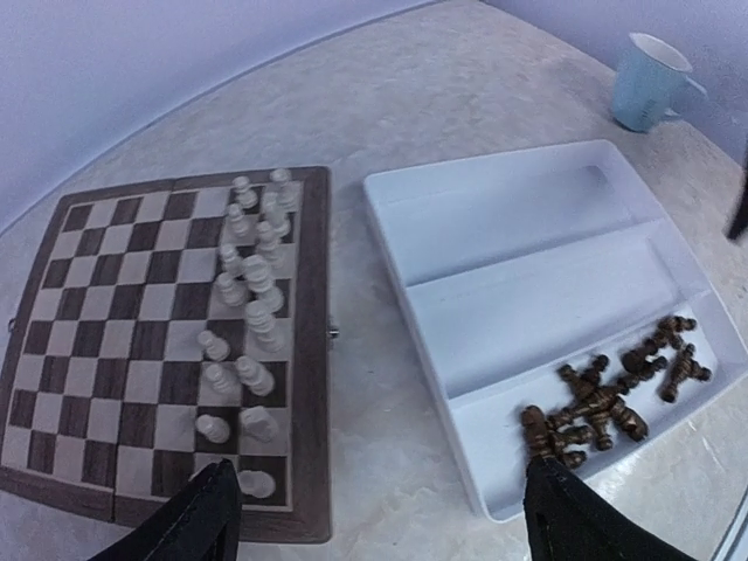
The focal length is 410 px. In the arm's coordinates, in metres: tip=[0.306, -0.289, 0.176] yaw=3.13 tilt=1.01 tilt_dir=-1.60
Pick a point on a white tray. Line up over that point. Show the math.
White tray: pixel (535, 260)
Going straight down, the gripper lands at: (372, 499)
Error right in the picture ≈ 0.130 m
Error up in the picture ≈ 0.168 m
Picture right, in the arm's axes = (cos(yaw), sin(yaw)) = (cos(3.13), sin(3.13)) = (-1.000, 0.012)
Picture up, in the arm's axes = (-sin(yaw), cos(yaw)) = (-0.012, -1.000)
Move = error right × picture right + error up × picture up = 0.130 × (-1.000, 0.012) + 0.168 × (-0.012, -1.000) = (-0.132, -0.166) m
Target = tip + move = (0.306, -0.289) + (-0.132, -0.166) = (0.174, -0.455) m
Length of the move = √((-0.132)² + (-0.166)²) = 0.212 m
Already lined up (within 0.02 m)? 0.212 ≥ 0.02, so no
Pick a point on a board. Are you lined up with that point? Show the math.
Board: pixel (105, 392)
Going straight down, the gripper lands at: (372, 499)
Error right in the picture ≈ -0.188 m
Error up in the picture ≈ 0.057 m
Picture right, in the arm's axes = (cos(yaw), sin(yaw)) = (cos(3.13), sin(3.13)) = (-1.000, 0.012)
Picture up, in the arm's axes = (-sin(yaw), cos(yaw)) = (-0.012, -1.000)
Move = error right × picture right + error up × picture up = -0.188 × (-1.000, 0.012) + 0.057 × (-0.012, -1.000) = (0.187, -0.059) m
Target = tip + move = (0.306, -0.289) + (0.187, -0.059) = (0.493, -0.348) m
Length of the move = √(0.187² + (-0.059)²) = 0.196 m
Lined up (within 0.02 m)? 0.196 ≥ 0.02, so no
